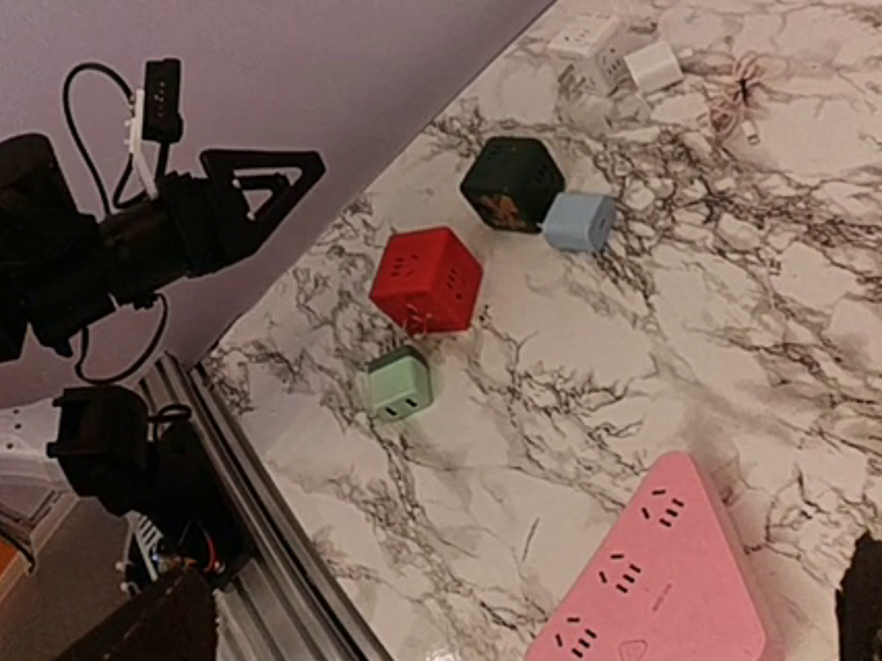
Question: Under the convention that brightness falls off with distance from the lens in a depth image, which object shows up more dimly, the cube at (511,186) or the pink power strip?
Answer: The cube.

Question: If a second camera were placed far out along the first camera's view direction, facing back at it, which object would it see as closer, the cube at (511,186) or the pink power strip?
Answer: The cube.

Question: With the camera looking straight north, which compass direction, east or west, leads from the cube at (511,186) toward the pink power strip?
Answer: East.

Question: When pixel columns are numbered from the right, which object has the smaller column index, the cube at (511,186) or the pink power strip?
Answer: The pink power strip.

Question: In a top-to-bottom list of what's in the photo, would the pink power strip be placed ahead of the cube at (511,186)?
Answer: No.

